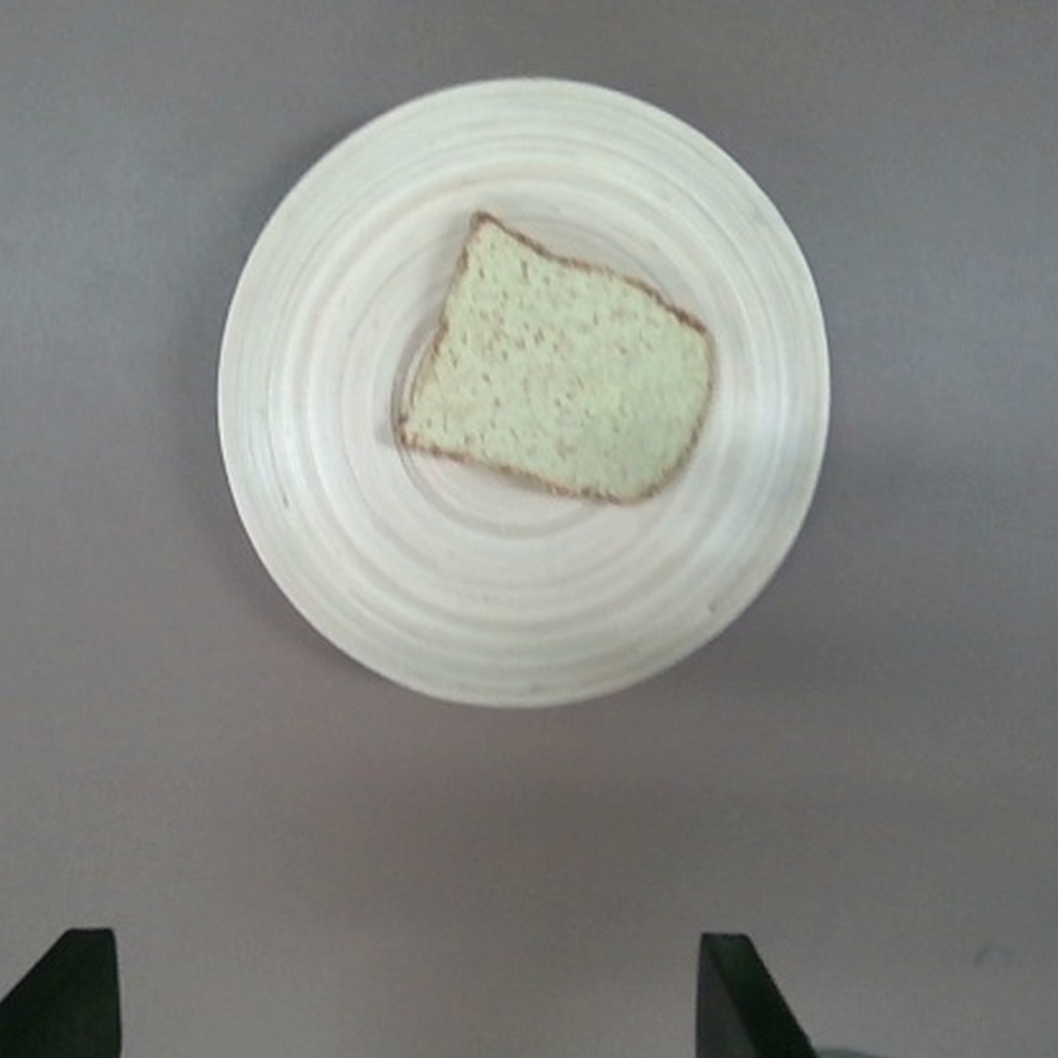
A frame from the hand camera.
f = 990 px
Centered and lined up on top of the bread at pixel (567,379), would the plate at pixel (480,589) extend past both ends of it?
yes
If a lidar swept both from the same distance, which of the plate at pixel (480,589) or the bread at pixel (567,379) would it hit with more beams?
the plate
